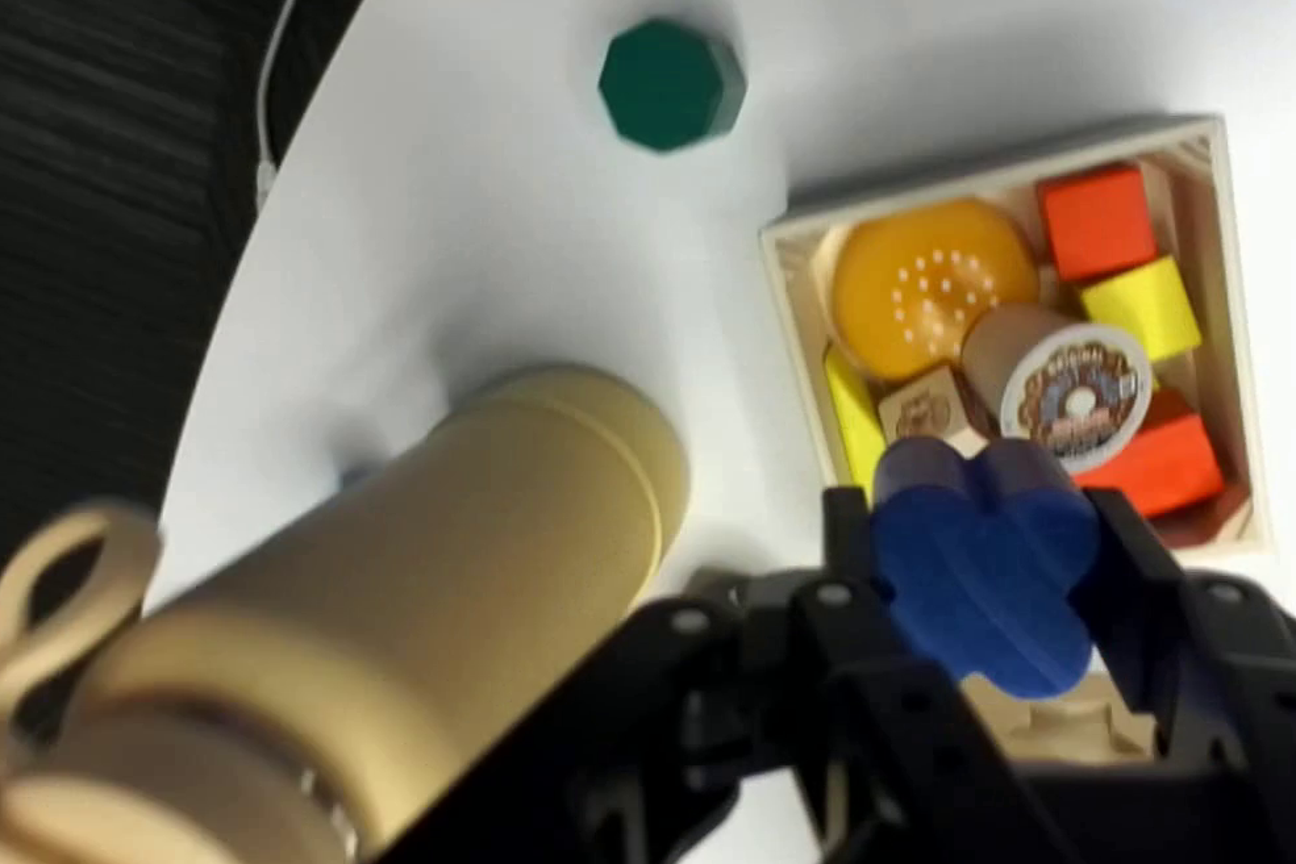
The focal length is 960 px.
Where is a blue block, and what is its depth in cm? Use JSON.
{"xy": [996, 589], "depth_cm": 15.5}
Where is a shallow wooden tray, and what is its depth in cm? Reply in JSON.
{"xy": [1232, 360], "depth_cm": 28.5}
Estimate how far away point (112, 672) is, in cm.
19.7
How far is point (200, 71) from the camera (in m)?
1.07
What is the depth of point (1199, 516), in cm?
30.8
